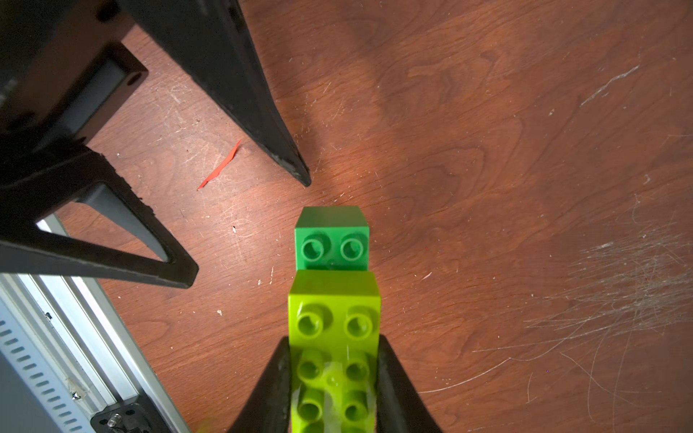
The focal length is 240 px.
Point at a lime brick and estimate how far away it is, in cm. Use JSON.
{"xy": [333, 298], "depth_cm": 8.5}
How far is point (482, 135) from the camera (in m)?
0.222
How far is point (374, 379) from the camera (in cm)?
8.7
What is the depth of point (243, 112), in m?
0.077
